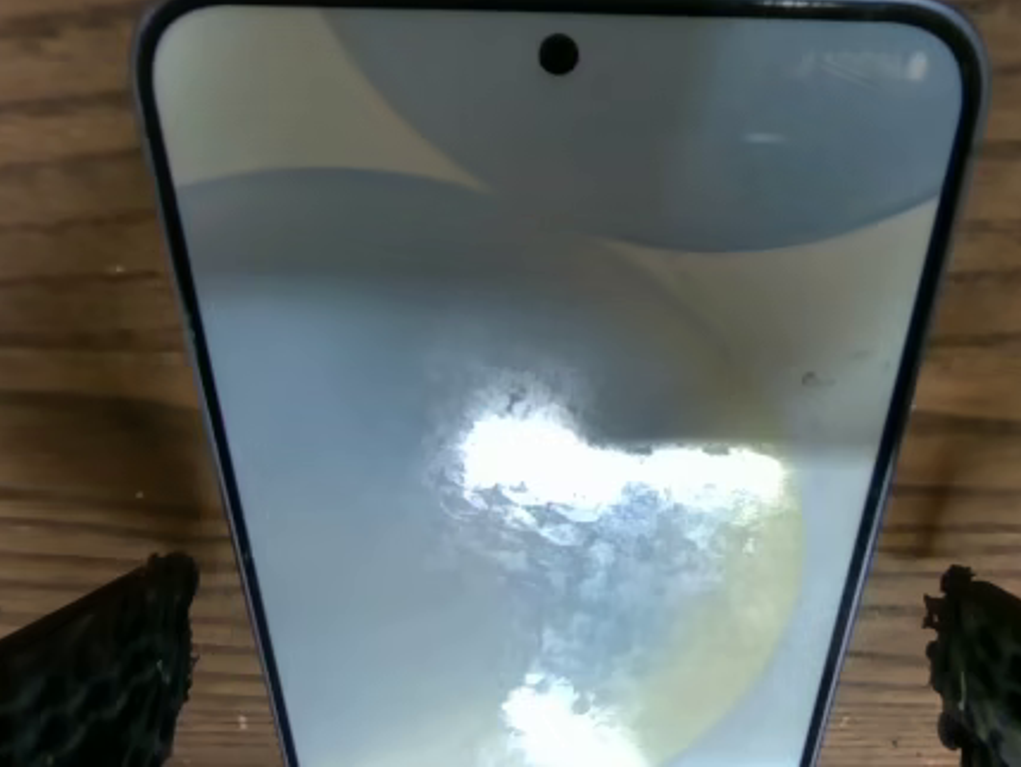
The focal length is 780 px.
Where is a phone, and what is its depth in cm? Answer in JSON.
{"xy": [560, 208], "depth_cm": 7.3}
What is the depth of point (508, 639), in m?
0.10
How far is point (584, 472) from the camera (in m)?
0.09
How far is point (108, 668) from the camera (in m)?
0.08
